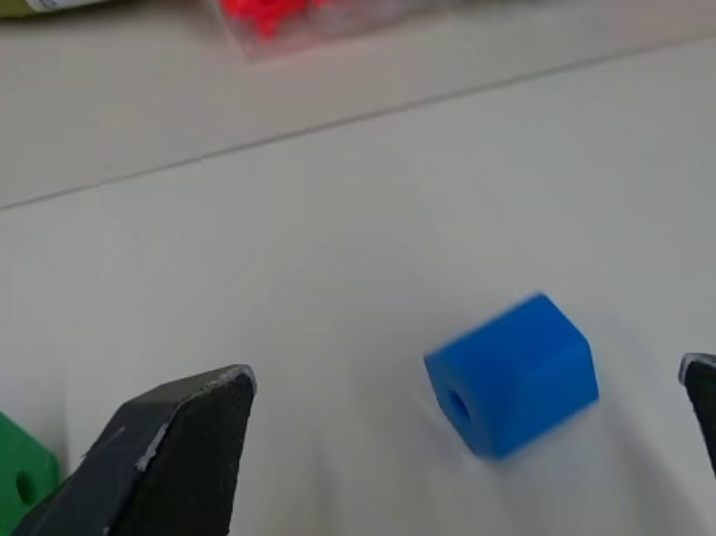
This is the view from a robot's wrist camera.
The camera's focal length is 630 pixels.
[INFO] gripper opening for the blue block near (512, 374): 3.6 centimeters
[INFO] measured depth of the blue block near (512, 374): 13.4 centimeters
